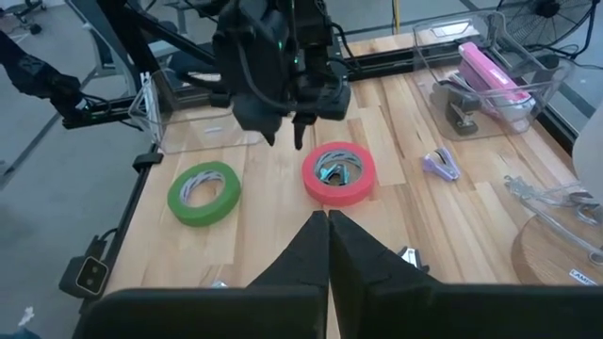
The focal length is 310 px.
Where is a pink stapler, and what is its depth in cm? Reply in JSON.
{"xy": [484, 75], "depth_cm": 52.7}
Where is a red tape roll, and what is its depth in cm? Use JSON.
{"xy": [335, 196], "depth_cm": 46.3}
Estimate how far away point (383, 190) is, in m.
0.483
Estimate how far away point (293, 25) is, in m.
0.332
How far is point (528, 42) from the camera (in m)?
2.000
